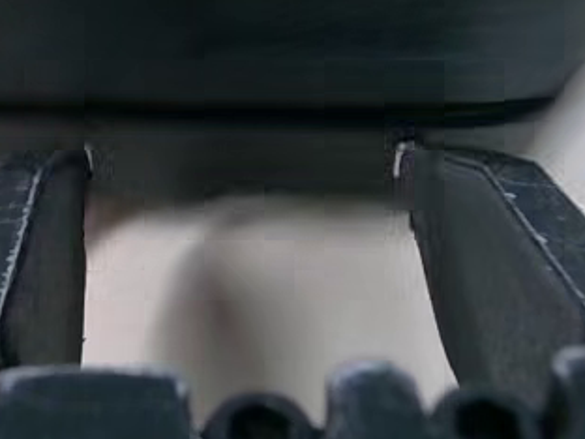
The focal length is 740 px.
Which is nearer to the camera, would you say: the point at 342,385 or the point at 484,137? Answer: The point at 342,385.
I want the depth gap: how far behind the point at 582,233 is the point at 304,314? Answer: 4.4 centimeters.
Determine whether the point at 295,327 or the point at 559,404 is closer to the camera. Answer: The point at 559,404.
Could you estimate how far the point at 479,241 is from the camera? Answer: 8.4 centimeters.
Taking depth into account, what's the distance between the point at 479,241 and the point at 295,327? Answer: 4.1 centimeters.
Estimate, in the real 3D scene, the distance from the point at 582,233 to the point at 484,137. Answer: 2.8 centimeters.
